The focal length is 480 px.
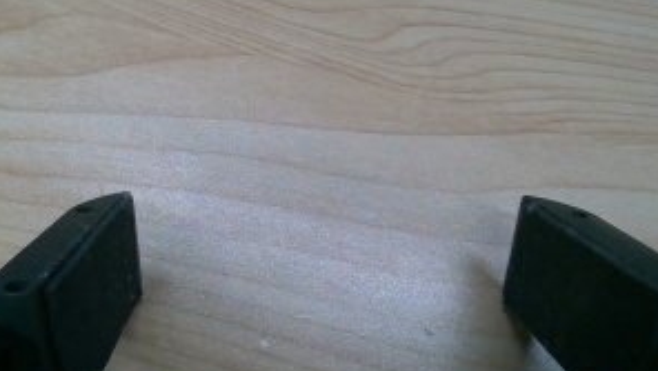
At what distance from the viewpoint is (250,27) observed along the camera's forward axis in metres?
0.136

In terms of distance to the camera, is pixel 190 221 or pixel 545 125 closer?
pixel 190 221

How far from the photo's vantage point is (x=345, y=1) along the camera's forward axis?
14.4 centimetres

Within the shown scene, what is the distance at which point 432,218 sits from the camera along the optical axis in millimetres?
111

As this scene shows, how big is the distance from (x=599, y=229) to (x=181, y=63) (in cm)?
10.3

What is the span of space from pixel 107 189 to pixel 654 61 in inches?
5.79

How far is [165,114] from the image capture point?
0.391 feet

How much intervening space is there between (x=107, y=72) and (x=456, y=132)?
9.2cm

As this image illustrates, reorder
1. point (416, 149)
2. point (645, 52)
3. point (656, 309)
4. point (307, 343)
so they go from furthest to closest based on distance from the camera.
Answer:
1. point (645, 52)
2. point (416, 149)
3. point (307, 343)
4. point (656, 309)

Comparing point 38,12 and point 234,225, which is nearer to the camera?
point 234,225

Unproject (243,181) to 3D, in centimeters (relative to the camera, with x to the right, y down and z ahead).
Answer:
(-2.0, -0.1, 11.2)

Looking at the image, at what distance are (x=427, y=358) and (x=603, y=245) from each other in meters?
0.041

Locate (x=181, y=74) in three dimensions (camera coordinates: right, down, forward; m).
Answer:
(-0.039, -0.029, 0.126)

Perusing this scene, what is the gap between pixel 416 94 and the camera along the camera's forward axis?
129 mm

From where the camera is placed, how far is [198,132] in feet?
0.385

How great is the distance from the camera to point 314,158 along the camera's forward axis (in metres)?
0.116

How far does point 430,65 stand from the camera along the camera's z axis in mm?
134

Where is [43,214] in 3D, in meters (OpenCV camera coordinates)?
(-0.065, 0.006, 0.103)

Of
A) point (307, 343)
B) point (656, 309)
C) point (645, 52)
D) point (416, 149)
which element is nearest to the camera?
point (656, 309)

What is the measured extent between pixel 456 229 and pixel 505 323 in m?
0.022

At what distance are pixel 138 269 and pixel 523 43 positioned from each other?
11.7 cm

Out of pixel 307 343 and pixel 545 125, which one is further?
pixel 545 125

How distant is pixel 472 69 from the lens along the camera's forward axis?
13.4 centimetres
